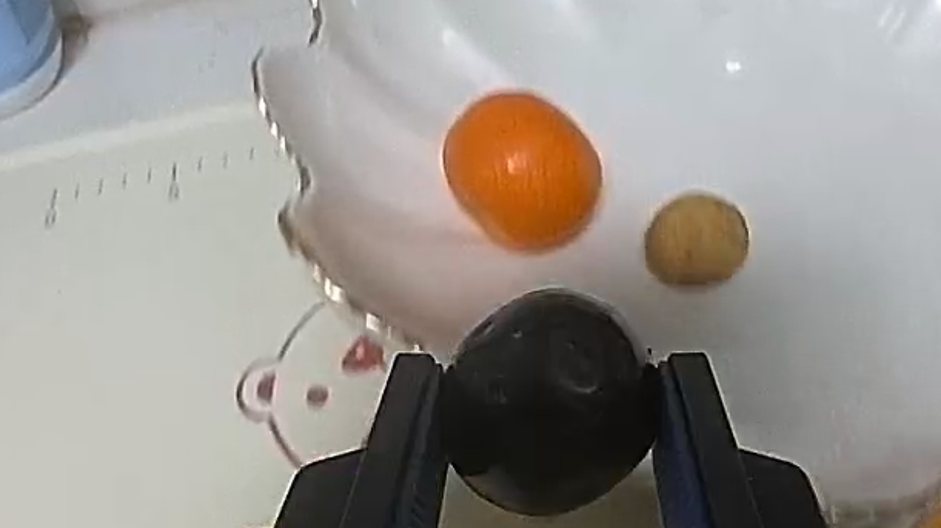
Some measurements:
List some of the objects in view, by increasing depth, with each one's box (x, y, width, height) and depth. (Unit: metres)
1. small brown round fruit: [644, 192, 106, 96], 0.252 m
2. orange fruit: [442, 91, 160, 160], 0.252 m

